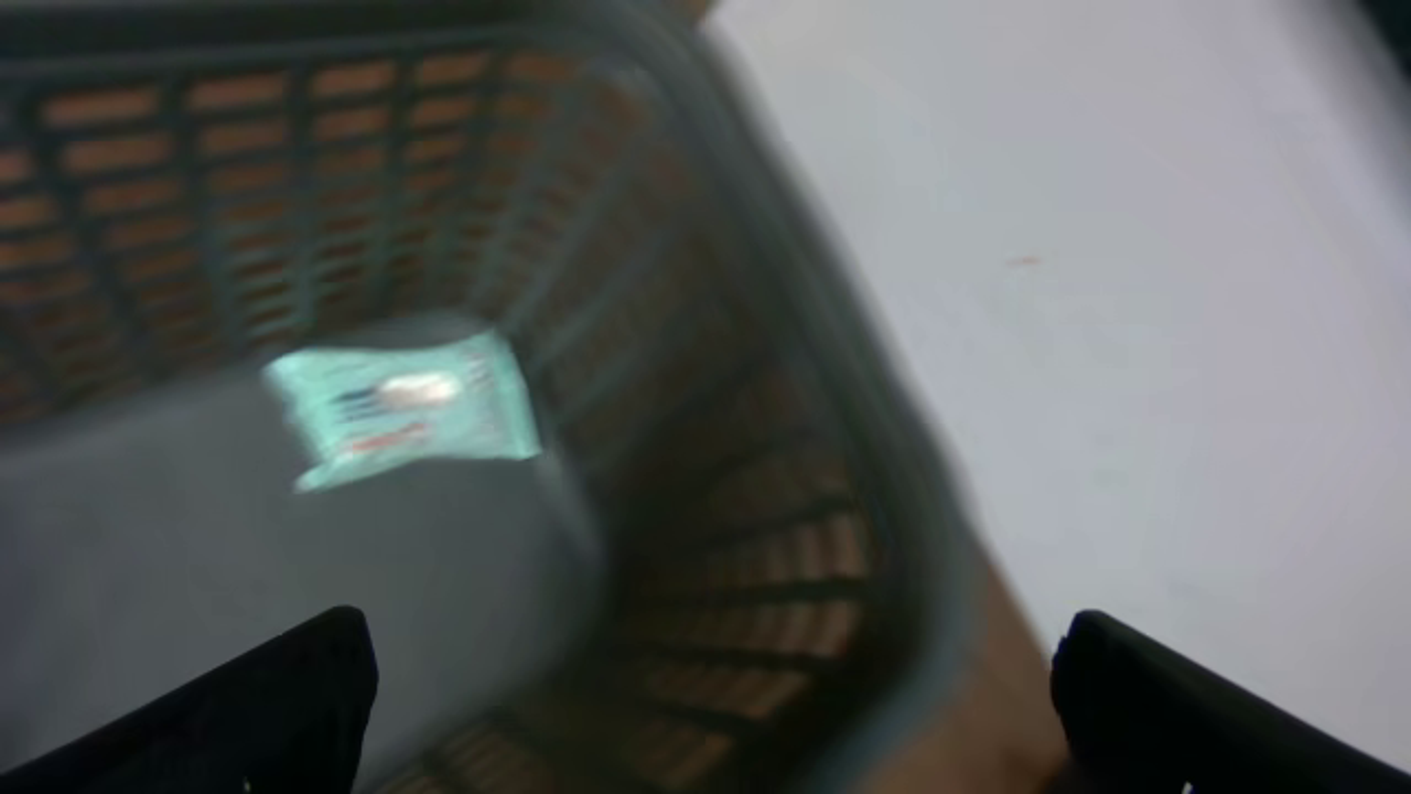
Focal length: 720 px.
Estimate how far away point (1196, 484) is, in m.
0.490
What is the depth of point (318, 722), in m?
0.087
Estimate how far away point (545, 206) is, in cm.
36.5
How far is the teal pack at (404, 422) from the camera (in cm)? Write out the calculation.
Actual size ≈ 6.4 cm
Edge pixels: (393, 351), (410, 462)
Apparent size = √((410 - 393)² + (462 - 351)²) = 112 px
Depth = focal length × actual size / apparent size = 720 × 6.4 / 112 = 41.1 cm
